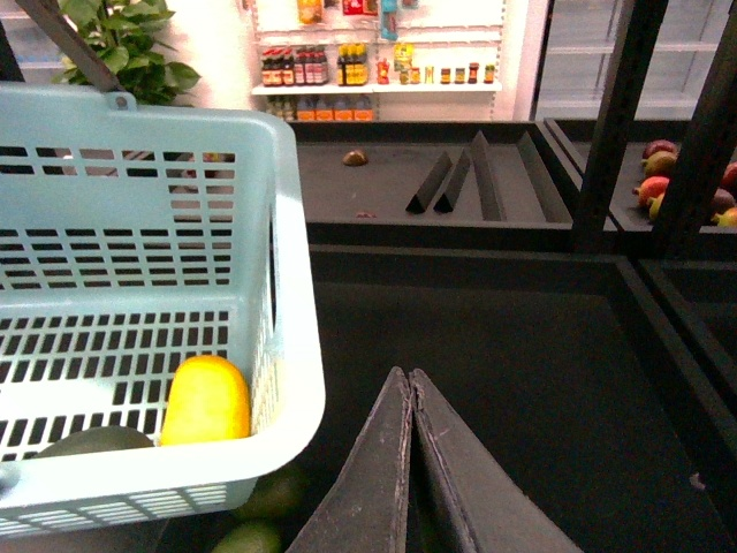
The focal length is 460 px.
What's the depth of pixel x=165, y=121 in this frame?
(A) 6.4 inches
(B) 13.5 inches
B
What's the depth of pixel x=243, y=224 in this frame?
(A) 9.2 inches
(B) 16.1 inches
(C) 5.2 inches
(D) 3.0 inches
B
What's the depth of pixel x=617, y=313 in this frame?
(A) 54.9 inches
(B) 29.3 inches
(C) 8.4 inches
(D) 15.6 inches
B
